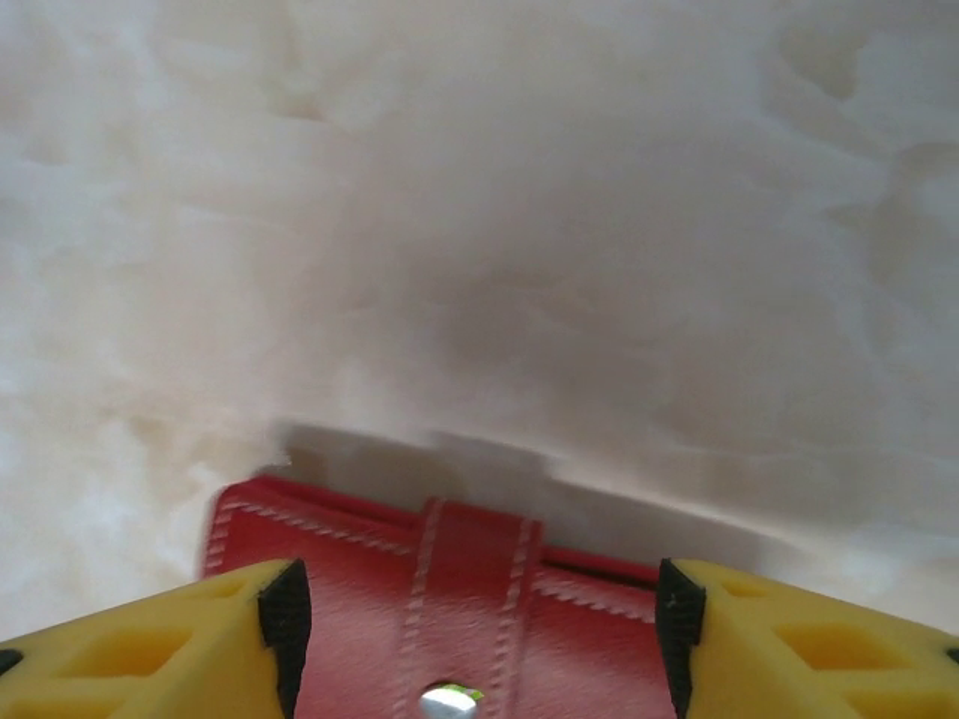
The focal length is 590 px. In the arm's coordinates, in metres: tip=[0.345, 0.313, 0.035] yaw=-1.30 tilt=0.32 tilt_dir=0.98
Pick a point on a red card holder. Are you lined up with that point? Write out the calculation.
Red card holder: at (451, 592)
Where the gripper would land: (495, 556)
Offset right in the image ≈ -0.008 m
Offset up in the image ≈ -0.007 m
Image right, in the arm's axes = (cos(yaw), sin(yaw)) = (cos(-1.30), sin(-1.30)) = (0.267, -0.964)
Image up, in the arm's axes = (-sin(yaw), cos(yaw)) = (0.964, 0.267)
Move = offset right · image right + offset up · image up = -0.008 · (0.267, -0.964) + (-0.007) · (0.964, 0.267) = (-0.009, 0.006) m
Goal = tip + move = (0.345, 0.313) + (-0.009, 0.006) = (0.336, 0.319) m
Length of the move = √((-0.009)² + 0.006²) = 0.011 m
Lined up (within 0.02 m)? 0.011 < 0.02, so yes
